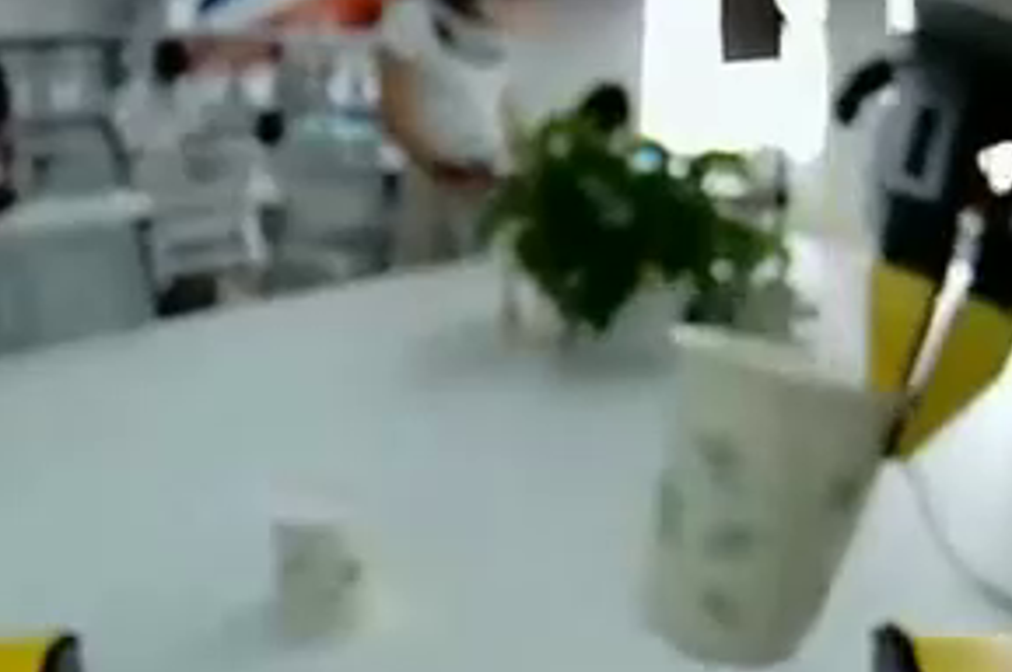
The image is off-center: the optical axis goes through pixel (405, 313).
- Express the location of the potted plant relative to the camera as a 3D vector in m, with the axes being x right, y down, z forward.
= (0.175, -0.110, 0.812)
